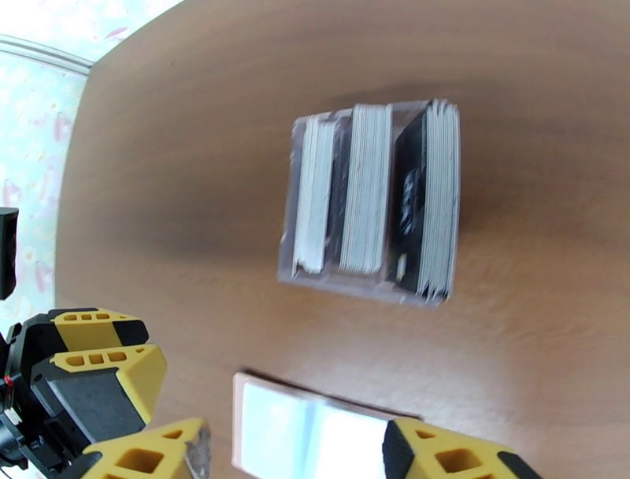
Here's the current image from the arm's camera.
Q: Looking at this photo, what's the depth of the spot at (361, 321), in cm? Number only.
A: 23.0
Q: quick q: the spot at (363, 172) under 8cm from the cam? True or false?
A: false
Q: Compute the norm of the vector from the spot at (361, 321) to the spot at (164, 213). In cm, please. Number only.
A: 22.6
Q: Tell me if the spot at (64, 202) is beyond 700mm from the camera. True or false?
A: false
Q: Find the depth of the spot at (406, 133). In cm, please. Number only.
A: 15.5
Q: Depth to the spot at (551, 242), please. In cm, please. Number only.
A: 17.1
